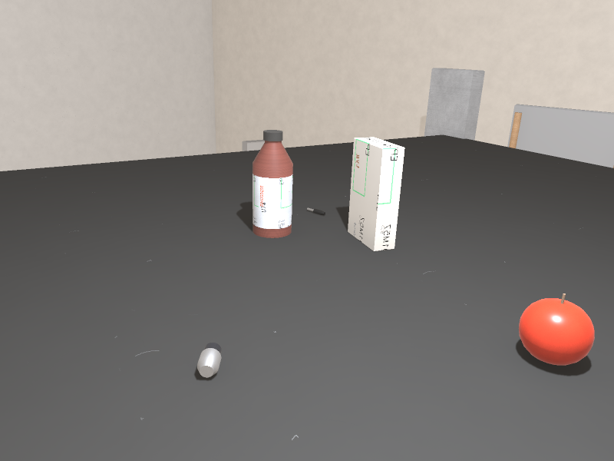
What's the 3D distance the bottle located at (272, 188) to the box located at (375, 192)?

157 millimetres

What's the 3D distance the surface at (562, 316) to the surface at (56, 381)?

462 millimetres

What's the 3D distance the surface at (302, 206) to the plug located at (209, 359)?

536 millimetres

What's the 3D distance the surface at (285, 191) to the surface at (548, 348)?

434 millimetres

What's the 3D distance the surface at (573, 321) to the surface at (379, 169)?

333 millimetres

